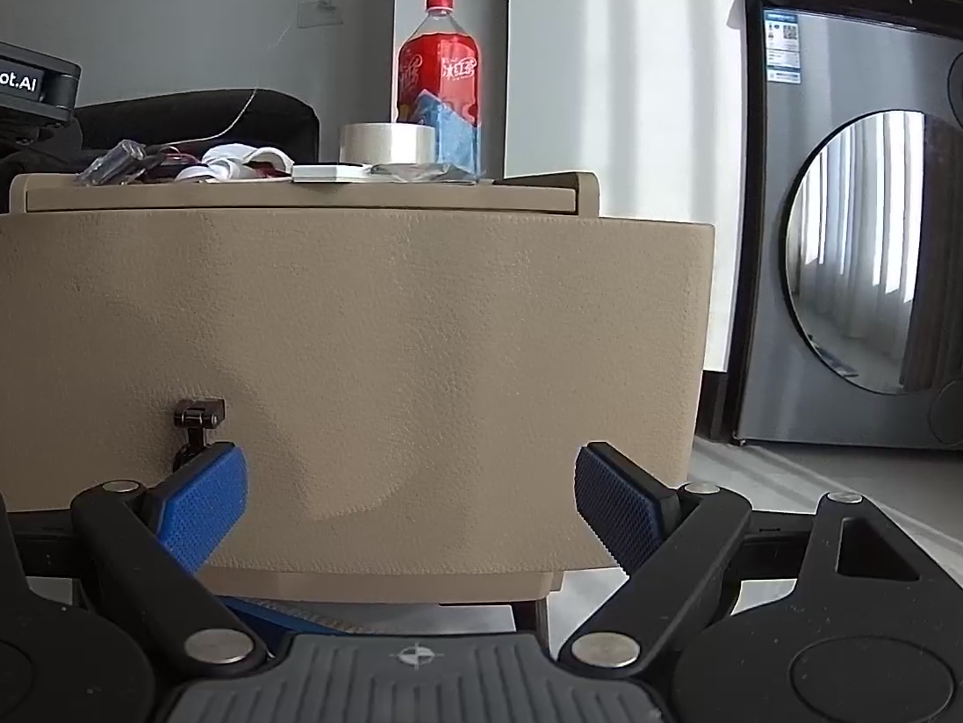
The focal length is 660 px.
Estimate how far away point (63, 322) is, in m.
0.238
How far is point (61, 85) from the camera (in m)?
0.159
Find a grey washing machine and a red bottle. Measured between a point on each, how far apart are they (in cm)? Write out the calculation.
Grey washing machine: pixel (883, 220), depth: about 90.7 cm
Red bottle: pixel (440, 61), depth: about 62.9 cm
Gap across the image: about 79.3 cm
Depth gap = 90.7 - 62.9 = 27.8 cm
Straight-line distance = sqrt(gap across the image^2 + depth gap^2) = sqrt(79.3^2 + 27.8^2) = 84.0 cm
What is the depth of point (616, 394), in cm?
24.9
